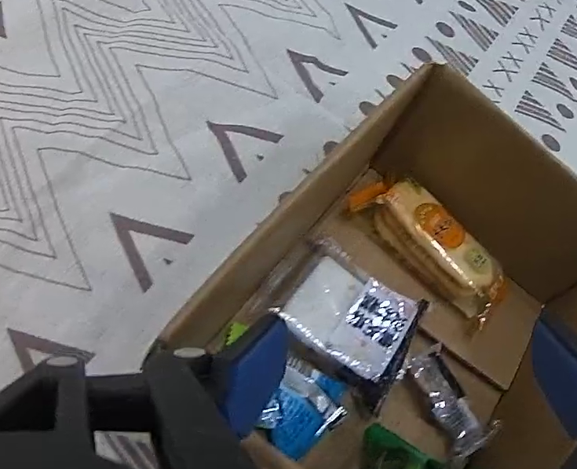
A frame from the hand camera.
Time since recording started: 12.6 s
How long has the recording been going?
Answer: 12.6 seconds
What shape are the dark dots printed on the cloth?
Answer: The dots are round.
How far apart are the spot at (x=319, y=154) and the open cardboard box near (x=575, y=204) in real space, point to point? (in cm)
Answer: ~15.3 centimeters.
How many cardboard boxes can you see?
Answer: Just one
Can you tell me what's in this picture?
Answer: A gripper reaches into a cardboard box holding several small wrapped packets, set on a white cloth with a dark geometric pattern.
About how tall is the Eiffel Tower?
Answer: About 330 metres
